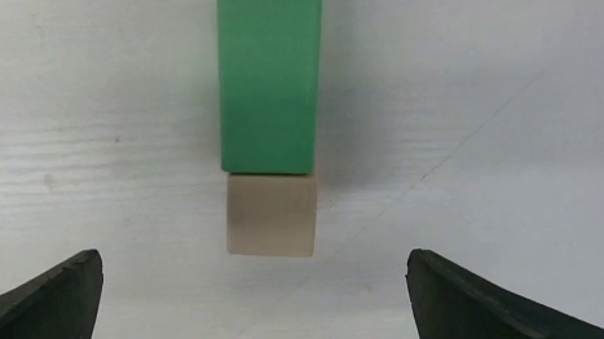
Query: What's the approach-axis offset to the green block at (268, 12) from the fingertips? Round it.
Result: Around 2 in forward.
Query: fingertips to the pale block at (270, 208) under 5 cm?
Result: yes
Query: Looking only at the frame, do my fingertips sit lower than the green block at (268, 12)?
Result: Yes.
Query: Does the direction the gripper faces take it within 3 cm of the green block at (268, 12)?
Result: no
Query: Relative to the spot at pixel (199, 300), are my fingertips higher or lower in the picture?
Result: The fingertips are higher in the picture.
